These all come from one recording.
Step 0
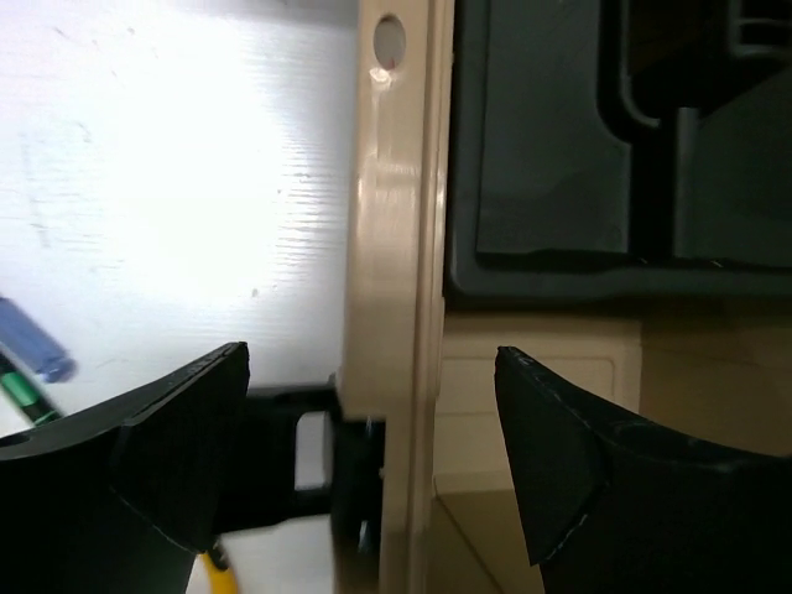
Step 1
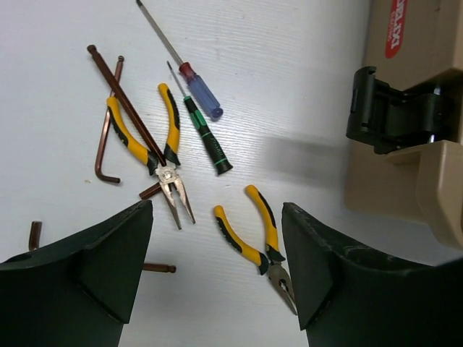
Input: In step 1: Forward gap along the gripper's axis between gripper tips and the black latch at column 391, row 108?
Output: Approx. 10.7 centimetres
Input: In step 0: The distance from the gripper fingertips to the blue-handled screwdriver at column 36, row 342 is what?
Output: Approx. 21.7 centimetres
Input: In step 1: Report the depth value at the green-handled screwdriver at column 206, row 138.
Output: Approx. 32.5 centimetres
